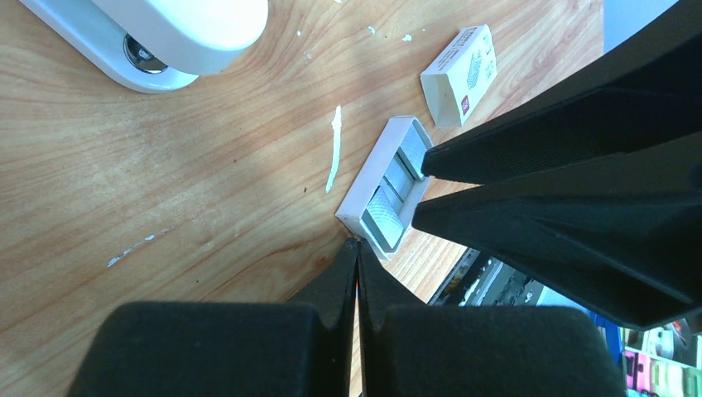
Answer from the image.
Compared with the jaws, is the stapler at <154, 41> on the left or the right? left
